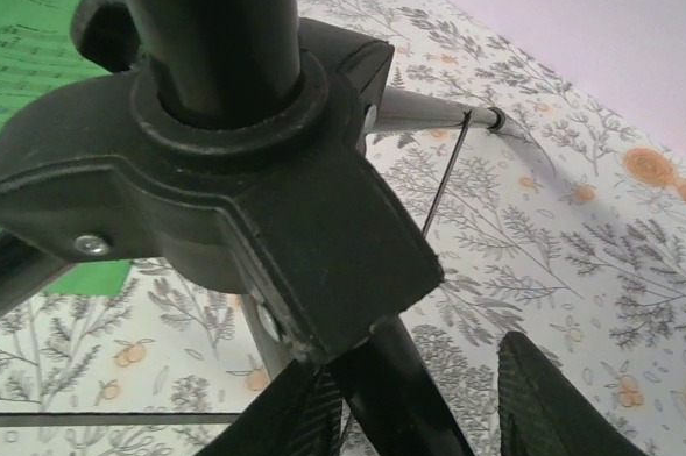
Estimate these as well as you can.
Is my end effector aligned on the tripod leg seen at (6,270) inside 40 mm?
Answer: No
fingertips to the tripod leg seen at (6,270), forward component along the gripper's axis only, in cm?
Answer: 1.1 cm
